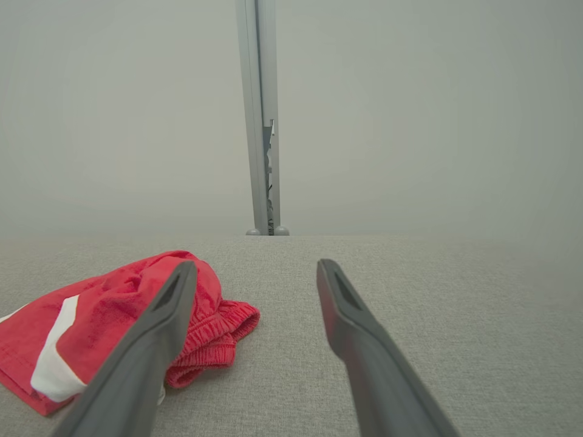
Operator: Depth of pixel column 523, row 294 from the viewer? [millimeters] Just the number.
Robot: 333
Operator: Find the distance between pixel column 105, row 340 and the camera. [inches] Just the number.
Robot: 5.9
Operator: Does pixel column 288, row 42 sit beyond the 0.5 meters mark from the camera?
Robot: yes
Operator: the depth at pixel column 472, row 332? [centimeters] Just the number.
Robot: 27.6
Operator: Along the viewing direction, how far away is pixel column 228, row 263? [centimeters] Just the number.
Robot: 37.6
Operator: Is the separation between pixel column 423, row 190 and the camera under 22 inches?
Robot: no
